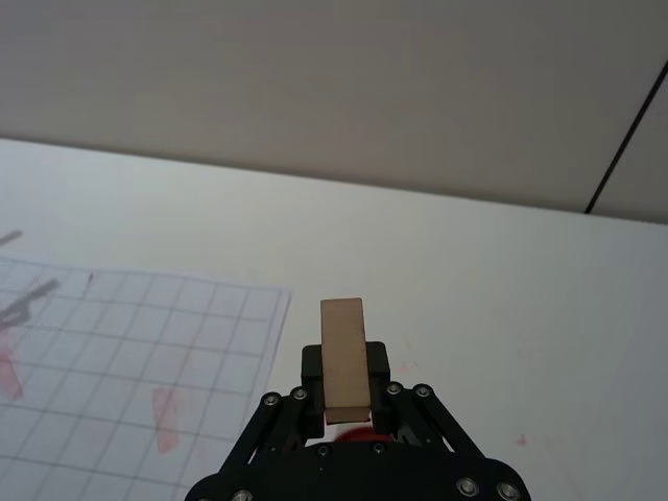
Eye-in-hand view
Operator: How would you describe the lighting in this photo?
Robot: The lighting is soft and rather dim, with the upper part of the scene looking greyish.
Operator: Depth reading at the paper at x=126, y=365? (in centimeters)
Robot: about 28.8 cm
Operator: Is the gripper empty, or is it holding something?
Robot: Holding something
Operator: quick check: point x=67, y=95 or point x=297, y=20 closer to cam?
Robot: point x=297, y=20
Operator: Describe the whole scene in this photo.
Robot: A black gripper reaches in from the bottom edge, holding a tan rectangular block over a white surface. To the left lies a sheet of grid-lined paper with faint reddish patches on it. A plain greyish wall with a dark diagonal line at the right runs across the background.
